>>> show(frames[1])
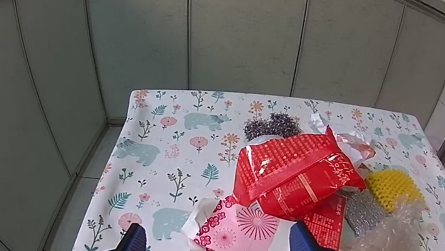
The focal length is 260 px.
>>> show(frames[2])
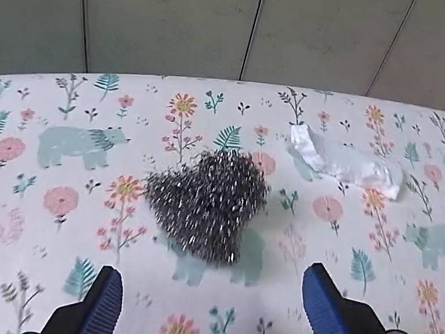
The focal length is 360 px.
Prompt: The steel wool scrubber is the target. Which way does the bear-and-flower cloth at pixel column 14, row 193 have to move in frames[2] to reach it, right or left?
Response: right

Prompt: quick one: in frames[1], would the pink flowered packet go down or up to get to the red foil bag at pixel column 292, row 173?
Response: up

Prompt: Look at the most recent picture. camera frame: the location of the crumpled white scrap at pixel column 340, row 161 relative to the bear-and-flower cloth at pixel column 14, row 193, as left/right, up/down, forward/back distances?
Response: right: 219 millimetres; up: 22 millimetres; forward: 51 millimetres

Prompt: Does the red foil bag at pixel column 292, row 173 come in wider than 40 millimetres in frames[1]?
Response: yes

